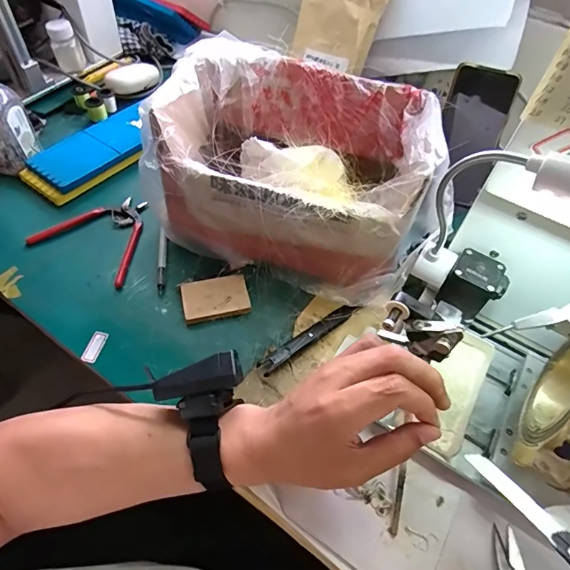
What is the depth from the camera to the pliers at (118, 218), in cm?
52.1
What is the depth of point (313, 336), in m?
0.449
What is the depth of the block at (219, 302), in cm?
47.1
